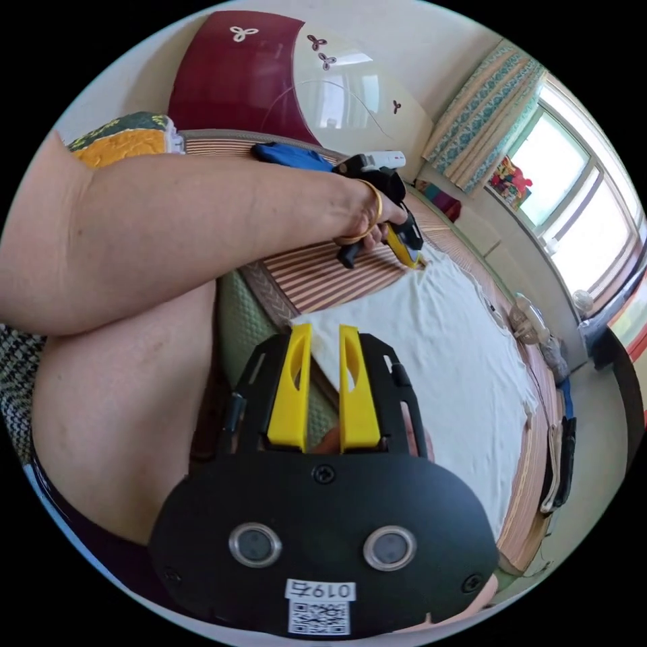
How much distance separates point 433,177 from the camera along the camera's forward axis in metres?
1.339

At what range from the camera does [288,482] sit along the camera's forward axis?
0.043 metres

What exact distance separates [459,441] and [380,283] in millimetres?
324

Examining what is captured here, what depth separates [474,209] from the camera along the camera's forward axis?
123.4 centimetres

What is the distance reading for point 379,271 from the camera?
361 mm

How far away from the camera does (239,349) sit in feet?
0.768

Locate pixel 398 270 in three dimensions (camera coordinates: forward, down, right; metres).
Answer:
(0.391, -0.134, 0.162)

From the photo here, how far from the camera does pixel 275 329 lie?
0.229 m

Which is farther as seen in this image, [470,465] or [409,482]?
[470,465]

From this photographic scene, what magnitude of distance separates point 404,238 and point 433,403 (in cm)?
30.0

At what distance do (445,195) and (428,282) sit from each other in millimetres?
1781

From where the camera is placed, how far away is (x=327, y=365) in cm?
22.4

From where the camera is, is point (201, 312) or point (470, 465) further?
point (470, 465)

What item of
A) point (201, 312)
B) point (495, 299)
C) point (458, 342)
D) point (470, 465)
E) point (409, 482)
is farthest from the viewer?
point (495, 299)

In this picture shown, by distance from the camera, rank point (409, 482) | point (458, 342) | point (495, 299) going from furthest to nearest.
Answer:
1. point (495, 299)
2. point (458, 342)
3. point (409, 482)

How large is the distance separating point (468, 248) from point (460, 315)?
1.194 m

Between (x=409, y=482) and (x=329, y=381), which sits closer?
(x=409, y=482)

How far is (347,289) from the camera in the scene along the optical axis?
0.994 ft

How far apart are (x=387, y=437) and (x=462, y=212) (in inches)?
84.60

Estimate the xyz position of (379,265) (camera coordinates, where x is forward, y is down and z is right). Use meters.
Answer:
(0.374, -0.137, 0.113)

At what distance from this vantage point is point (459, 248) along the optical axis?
930 mm

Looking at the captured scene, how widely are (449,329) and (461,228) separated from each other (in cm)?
176.0

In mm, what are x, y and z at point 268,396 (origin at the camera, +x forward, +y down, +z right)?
(73, 27, -24)
